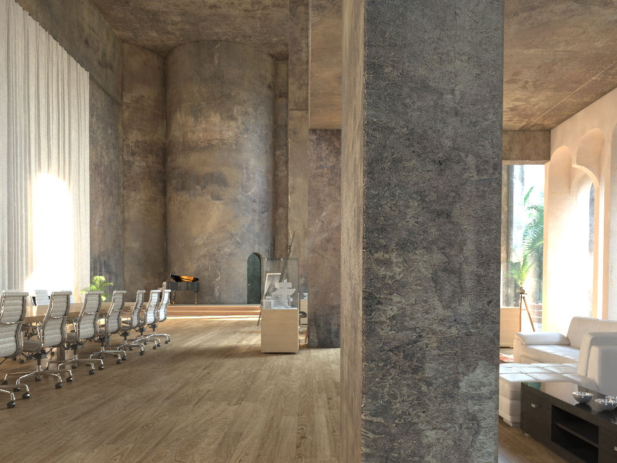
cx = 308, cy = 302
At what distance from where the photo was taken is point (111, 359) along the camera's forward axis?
25.9ft

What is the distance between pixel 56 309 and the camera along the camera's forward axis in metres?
5.67

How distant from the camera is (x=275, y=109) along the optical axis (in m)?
24.5

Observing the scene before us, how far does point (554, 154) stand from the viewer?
30.3 feet

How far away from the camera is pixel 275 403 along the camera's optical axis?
16.0ft

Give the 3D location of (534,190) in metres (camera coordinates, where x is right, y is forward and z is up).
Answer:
(16.04, 37.53, 8.00)

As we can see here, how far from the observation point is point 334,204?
9.35 metres

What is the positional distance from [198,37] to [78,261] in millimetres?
11115

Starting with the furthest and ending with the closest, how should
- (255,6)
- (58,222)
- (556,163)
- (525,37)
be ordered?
1. (255,6)
2. (58,222)
3. (556,163)
4. (525,37)

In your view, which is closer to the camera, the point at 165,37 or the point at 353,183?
the point at 353,183

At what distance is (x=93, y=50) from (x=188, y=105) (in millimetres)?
4291

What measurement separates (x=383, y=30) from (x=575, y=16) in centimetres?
495

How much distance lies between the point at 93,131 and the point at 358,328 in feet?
67.6

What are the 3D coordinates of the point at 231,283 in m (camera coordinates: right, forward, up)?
(-3.35, 22.90, 0.87)

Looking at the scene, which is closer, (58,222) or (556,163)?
(556,163)

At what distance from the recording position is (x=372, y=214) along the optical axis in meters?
1.70

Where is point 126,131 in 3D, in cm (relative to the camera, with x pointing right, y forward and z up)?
(-788, 2289, 740)

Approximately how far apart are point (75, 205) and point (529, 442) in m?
17.5

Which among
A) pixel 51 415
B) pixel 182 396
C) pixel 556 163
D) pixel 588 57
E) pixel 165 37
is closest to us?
pixel 51 415

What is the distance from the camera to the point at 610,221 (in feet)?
24.6

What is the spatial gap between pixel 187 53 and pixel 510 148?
1792 centimetres

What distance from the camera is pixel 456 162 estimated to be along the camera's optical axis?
5.55ft

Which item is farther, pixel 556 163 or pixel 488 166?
pixel 556 163
